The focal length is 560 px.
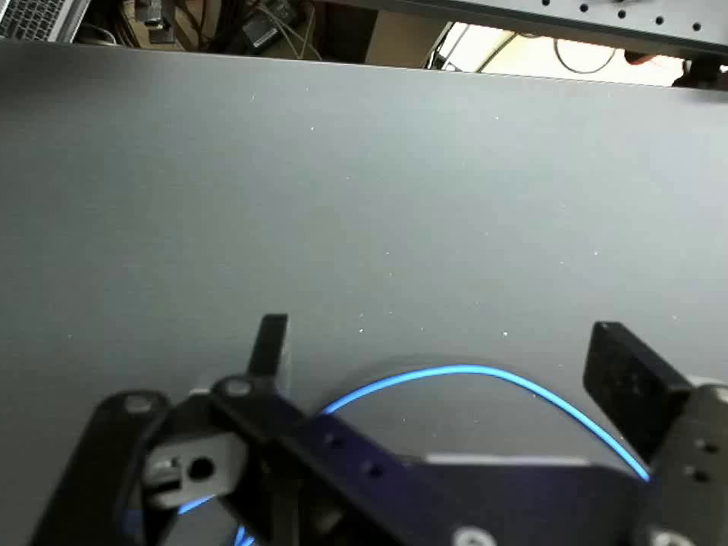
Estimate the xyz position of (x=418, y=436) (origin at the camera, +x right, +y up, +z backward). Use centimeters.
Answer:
(4.6, -13.9, -47.5)

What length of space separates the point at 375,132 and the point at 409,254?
0.10 m

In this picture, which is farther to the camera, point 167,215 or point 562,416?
point 562,416

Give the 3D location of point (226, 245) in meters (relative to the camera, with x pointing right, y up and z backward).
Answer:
(-0.112, 0.022, -0.447)

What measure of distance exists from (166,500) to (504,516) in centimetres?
6.7

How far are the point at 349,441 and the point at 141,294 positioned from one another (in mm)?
396

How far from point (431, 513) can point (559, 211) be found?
16.90 inches

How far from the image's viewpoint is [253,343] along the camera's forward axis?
45.6 cm

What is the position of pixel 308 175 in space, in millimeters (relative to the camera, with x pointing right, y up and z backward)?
(-45, 79, -447)

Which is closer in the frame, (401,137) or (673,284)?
(401,137)

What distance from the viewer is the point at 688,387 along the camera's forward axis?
0.419 ft

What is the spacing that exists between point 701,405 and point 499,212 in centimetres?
35.8

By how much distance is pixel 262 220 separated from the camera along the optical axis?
0.45 metres

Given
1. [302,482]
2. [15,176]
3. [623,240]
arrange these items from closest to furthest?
[302,482] → [15,176] → [623,240]

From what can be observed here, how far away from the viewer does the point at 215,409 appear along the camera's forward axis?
0.356 feet

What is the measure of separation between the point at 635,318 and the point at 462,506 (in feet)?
1.51

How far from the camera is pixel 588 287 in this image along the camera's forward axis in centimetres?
47.5

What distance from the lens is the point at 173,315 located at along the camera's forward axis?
0.45 meters

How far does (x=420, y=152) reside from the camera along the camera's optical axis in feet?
1.48

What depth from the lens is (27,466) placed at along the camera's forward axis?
44.9 centimetres

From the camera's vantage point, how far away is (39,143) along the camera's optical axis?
1.398ft

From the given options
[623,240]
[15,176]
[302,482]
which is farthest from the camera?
[623,240]

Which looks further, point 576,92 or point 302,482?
point 576,92
